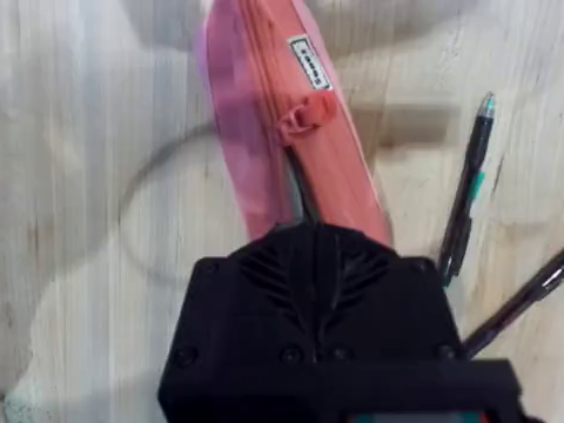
The distance between the lens and the spot at pixel (x=539, y=384) is 34.7 cm.
From the camera's viewpoint, the farther of the spot at pixel (x=378, y=396) and the spot at pixel (x=209, y=252) is the spot at pixel (x=209, y=252).
Of the spot at pixel (x=175, y=72) and the spot at pixel (x=321, y=315), the more distant from the viewpoint is the spot at pixel (x=175, y=72).
